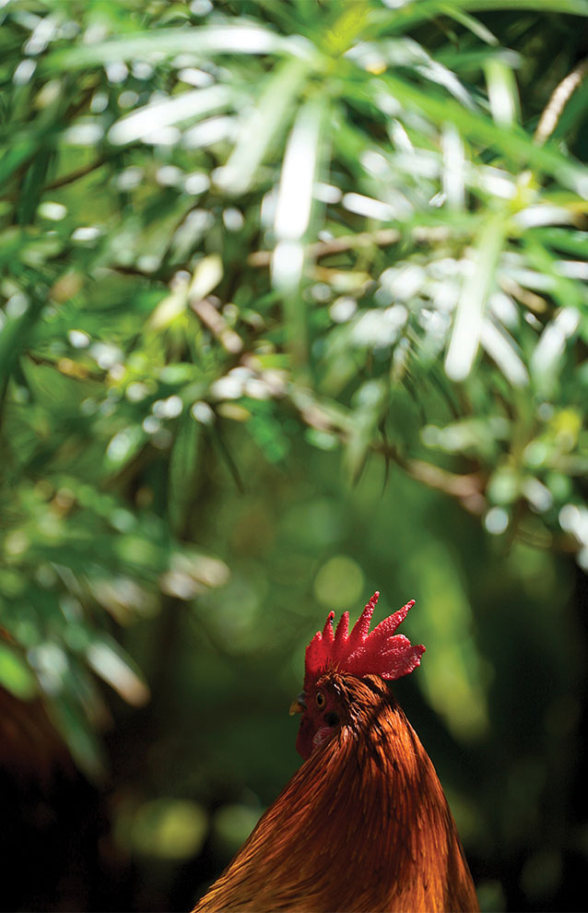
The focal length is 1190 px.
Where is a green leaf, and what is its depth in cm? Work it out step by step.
Pixel: (475, 298)
Endpoints: (452, 379), (499, 213)
Apparent span = √((499 - 452)² + (379 - 213)²) = 173 px
True span ≈ 13.0 cm
Depth = focal length · true span / apparent span = 1190 · 13.0 / 173 = 89.4 cm
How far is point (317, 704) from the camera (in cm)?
85.6
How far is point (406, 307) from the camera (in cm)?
106.4
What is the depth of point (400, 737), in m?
0.810
